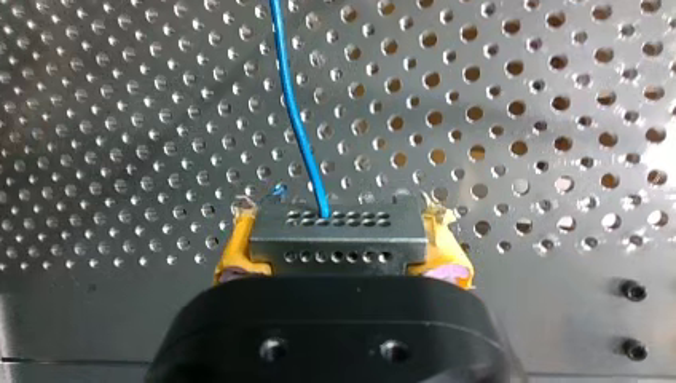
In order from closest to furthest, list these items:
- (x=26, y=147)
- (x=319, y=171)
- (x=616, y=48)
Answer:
(x=616, y=48), (x=319, y=171), (x=26, y=147)

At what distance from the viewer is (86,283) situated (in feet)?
1.06

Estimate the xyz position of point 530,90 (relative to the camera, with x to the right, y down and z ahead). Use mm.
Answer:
(95, -52, 235)

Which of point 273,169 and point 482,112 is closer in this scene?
point 482,112

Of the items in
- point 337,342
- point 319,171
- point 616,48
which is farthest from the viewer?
point 319,171

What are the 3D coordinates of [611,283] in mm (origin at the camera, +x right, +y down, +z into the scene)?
(135, 42, 236)

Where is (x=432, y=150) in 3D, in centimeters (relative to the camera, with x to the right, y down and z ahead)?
(5.1, -2.4, 25.2)

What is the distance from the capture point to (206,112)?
0.28 meters

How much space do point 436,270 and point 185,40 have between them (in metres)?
0.23

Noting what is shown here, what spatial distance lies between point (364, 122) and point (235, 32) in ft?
0.30

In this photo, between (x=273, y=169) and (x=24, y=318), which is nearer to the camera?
(x=273, y=169)

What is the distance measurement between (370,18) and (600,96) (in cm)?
12.0

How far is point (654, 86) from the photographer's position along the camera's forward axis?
0.22m

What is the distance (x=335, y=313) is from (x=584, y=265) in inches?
7.93

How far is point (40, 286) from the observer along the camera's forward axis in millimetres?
335

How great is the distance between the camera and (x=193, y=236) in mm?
297

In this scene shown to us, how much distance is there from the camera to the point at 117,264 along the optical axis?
0.32 meters

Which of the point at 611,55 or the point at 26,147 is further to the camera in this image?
the point at 26,147

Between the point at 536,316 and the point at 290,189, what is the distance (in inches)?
5.83

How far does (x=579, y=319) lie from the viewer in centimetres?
24.2

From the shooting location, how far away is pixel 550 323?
24.6 cm

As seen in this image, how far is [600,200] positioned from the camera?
0.23 metres

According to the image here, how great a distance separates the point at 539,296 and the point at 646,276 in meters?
0.05
